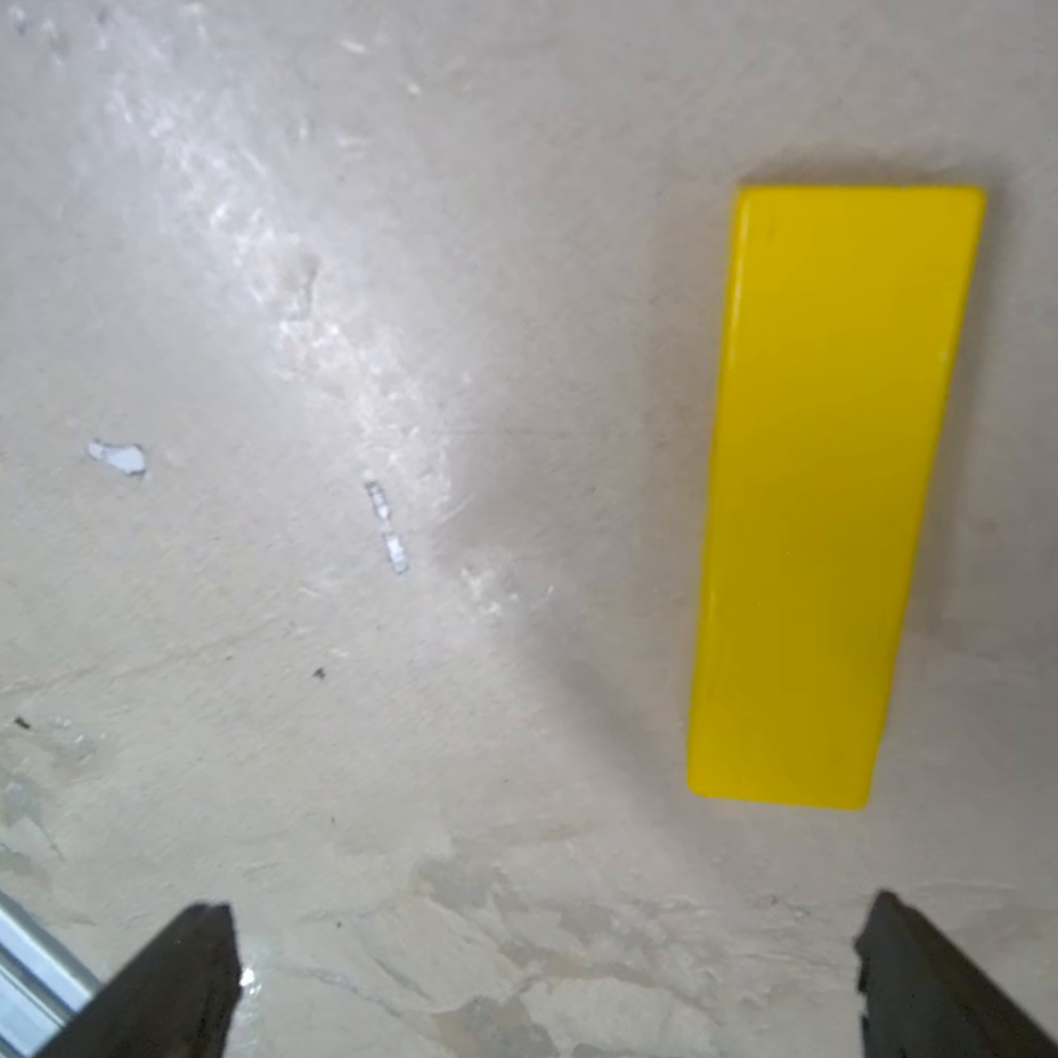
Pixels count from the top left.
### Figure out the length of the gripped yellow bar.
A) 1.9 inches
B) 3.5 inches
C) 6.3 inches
B

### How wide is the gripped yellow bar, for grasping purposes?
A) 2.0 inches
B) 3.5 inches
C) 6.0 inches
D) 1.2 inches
D

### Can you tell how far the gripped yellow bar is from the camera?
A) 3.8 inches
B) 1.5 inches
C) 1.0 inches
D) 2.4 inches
A

